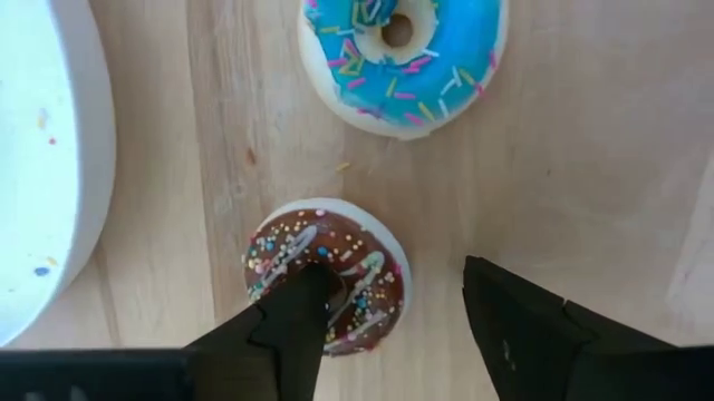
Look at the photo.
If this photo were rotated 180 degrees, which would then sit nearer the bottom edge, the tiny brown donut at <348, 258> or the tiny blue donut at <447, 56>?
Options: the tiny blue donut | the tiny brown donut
the tiny blue donut
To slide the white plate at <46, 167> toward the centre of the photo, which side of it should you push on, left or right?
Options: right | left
left
